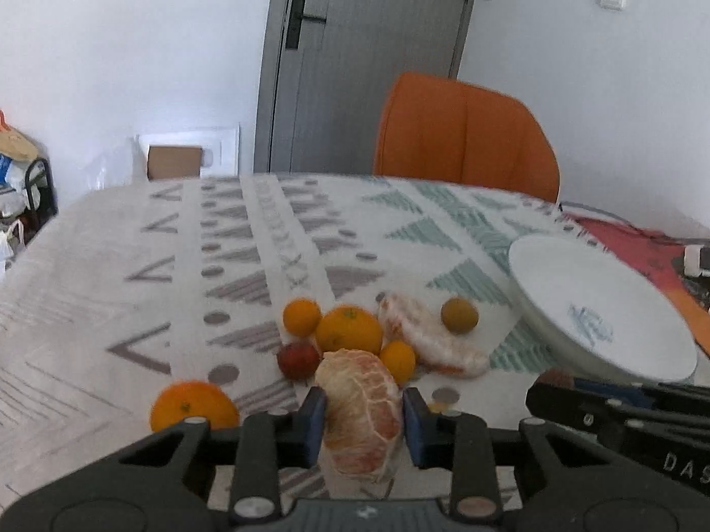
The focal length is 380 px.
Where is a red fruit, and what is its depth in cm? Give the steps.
Pixel: (297, 359)
Opposite edges: (282, 374), (314, 346)
Apparent span = √((314 − 282)² + (374 − 346)²) = 43 px
Actual span ≈ 2.5 cm
Depth = focal length × actual span ÷ apparent span = 380 × 2.5 ÷ 43 = 22.1 cm
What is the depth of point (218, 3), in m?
1.060
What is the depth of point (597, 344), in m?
0.286
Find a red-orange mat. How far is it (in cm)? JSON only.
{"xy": [625, 237], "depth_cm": 57.6}
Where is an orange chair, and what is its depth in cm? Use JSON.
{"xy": [465, 130], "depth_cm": 77.7}
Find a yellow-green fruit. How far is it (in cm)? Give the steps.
Pixel: (459, 314)
Opposite edges: (445, 302), (473, 329)
Apparent span = √((473 − 445)² + (329 − 302)²) = 39 px
Actual span ≈ 2.8 cm
Depth = focal length × actual span ÷ apparent span = 380 × 2.8 ÷ 39 = 27.3 cm
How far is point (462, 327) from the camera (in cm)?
26.8
